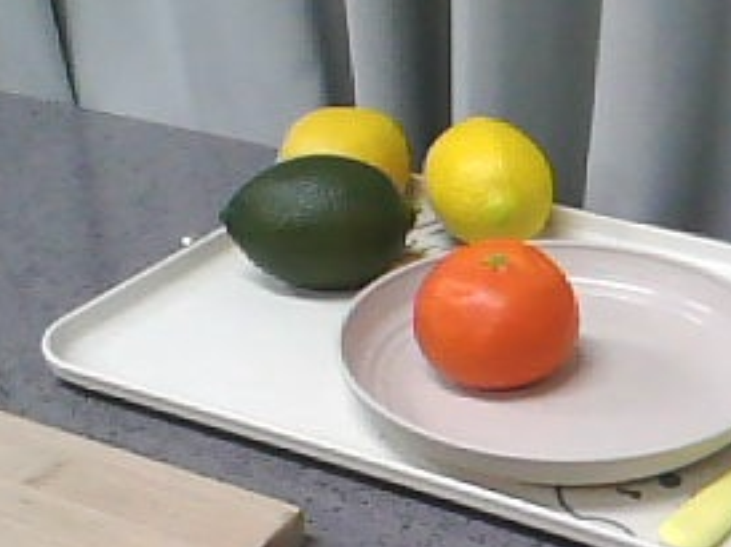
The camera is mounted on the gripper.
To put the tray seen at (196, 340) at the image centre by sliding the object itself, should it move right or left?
Right.
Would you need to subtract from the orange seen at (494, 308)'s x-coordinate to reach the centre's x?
Yes.
